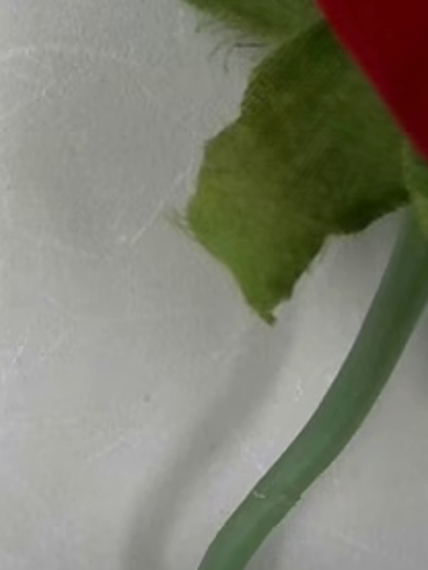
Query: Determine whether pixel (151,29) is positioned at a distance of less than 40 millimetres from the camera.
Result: no
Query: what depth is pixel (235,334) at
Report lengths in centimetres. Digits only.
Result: 9.5
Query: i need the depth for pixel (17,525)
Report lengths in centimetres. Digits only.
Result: 9.9
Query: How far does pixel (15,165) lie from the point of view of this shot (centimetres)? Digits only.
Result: 9.0
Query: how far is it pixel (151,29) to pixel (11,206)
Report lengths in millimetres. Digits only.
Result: 25
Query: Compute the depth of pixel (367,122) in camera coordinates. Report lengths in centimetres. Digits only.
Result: 8.2
